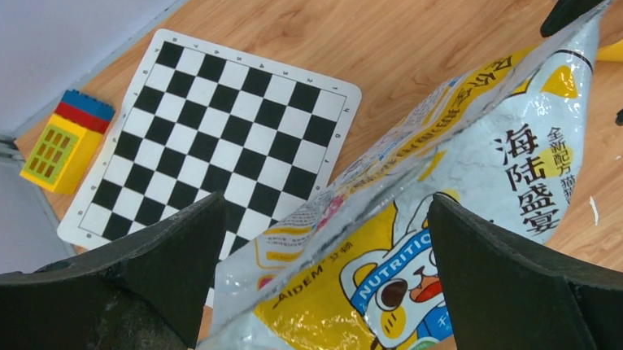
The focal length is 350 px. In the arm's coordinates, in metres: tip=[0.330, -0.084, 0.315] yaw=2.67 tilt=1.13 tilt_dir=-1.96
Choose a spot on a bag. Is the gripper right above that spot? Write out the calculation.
Bag: pixel (329, 285)
Where the gripper would land: (339, 207)
Offset right in the picture ≈ -0.012 m
Offset up in the picture ≈ -0.044 m
Picture right, in the arm's axes = (cos(yaw), sin(yaw)) = (cos(2.67), sin(2.67)) = (-0.891, 0.454)
Picture up, in the arm's axes = (-sin(yaw), cos(yaw)) = (-0.454, -0.891)
Move = offset right × picture right + offset up × picture up = -0.012 × (-0.891, 0.454) + (-0.044) × (-0.454, -0.891) = (0.031, 0.034) m
Target = tip + move = (0.330, -0.084) + (0.031, 0.034) = (0.361, -0.050) m
Length of the move = √(0.031² + 0.034²) = 0.046 m
Lined up (within 0.02 m)? 0.046 ≥ 0.02, so no
